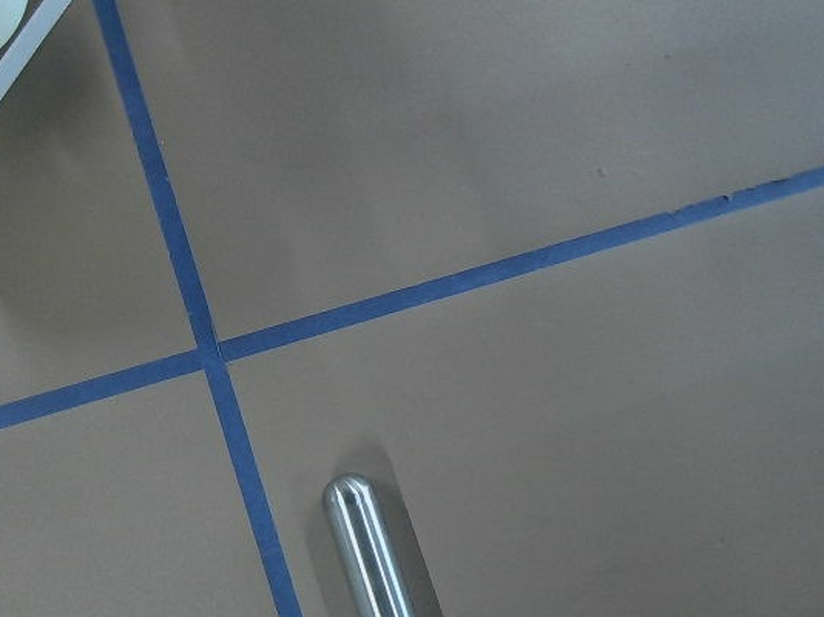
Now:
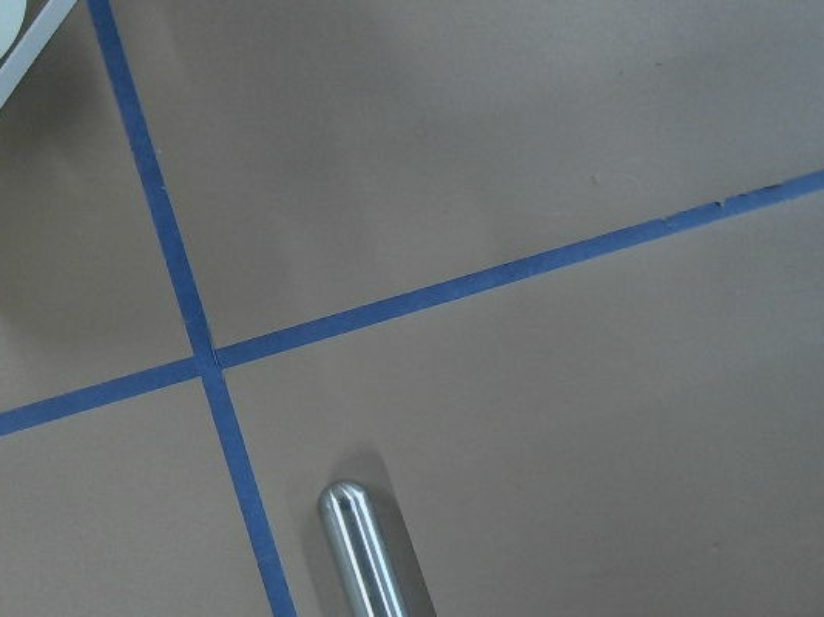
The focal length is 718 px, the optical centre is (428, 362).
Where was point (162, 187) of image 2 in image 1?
[166, 177]
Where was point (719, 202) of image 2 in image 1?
[727, 196]
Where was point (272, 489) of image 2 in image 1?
[275, 483]
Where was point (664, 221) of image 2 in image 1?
[671, 214]
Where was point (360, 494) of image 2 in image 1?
[364, 487]
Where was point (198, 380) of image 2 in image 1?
[201, 372]
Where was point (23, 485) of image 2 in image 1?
[25, 477]
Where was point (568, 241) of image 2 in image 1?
[575, 234]
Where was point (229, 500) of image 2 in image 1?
[232, 494]
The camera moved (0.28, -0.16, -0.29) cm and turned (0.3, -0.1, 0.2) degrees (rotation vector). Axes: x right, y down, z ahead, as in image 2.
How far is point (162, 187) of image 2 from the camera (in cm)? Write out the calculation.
Match in image 1: (166, 177)
Lens distortion: small
Corrected for the turn = (166, 177) rotated by (-0.3, 0.1, -0.2) degrees = (167, 182)
Shift in x = 167 - 162 = 5 px, too small to triangulate
Depth ≈ 33.2 cm
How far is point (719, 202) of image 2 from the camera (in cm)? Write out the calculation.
Match in image 1: (727, 196)
Lens distortion: small
Corrected for the turn = (727, 196) rotated by (-0.3, 0.1, -0.2) degrees = (728, 199)
Shift in x = 728 - 719 = 9 px, too small to triangulate
Depth ≈ 36.7 cm
